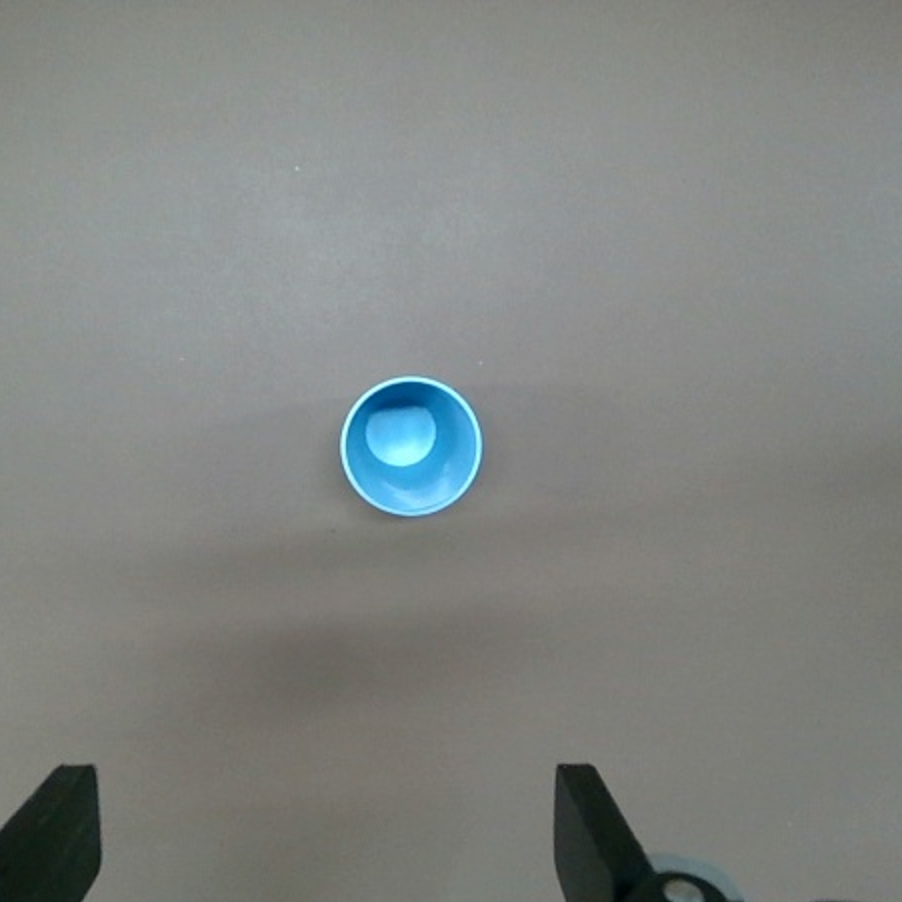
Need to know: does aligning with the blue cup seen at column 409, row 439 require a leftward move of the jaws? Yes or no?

no

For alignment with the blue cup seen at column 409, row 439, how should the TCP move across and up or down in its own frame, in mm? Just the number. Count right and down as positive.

(30, -64)

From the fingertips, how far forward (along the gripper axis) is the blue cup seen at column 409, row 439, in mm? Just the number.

366

